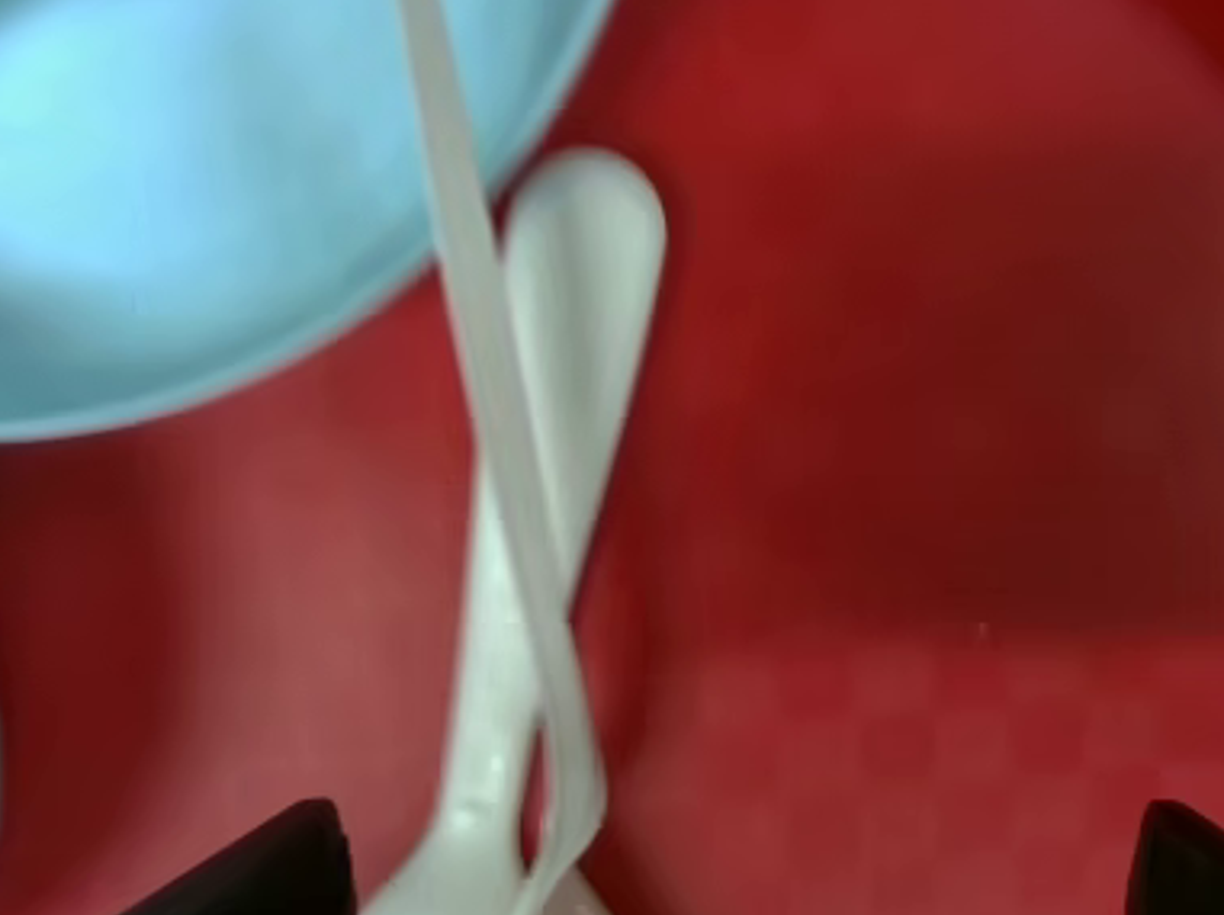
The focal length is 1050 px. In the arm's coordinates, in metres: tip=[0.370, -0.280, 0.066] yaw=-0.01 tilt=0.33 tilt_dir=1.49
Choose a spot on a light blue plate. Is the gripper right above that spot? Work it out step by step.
Light blue plate: at (75, 210)
Spot straight below the gripper: (734, 642)
Gap right in the image ≈ -0.093 m
Gap up in the image ≈ 0.064 m
Image right, in the arm's axes = (cos(yaw), sin(yaw)) = (cos(-0.01), sin(-0.01)) = (1.000, -0.010)
Image up, in the arm's axes = (-sin(yaw), cos(yaw)) = (0.010, 1.000)
Move = gap right · image right + gap up · image up = -0.093 · (1.000, -0.010) + 0.064 · (0.010, 1.000) = (-0.092, 0.065) m
New position = tip + move = (0.370, -0.280) + (-0.092, 0.065) = (0.278, -0.215) m
Length of the move = √((-0.092)² + 0.065²) = 0.113 m
Lined up (within 0.02 m)? 0.113 ≥ 0.02, so no
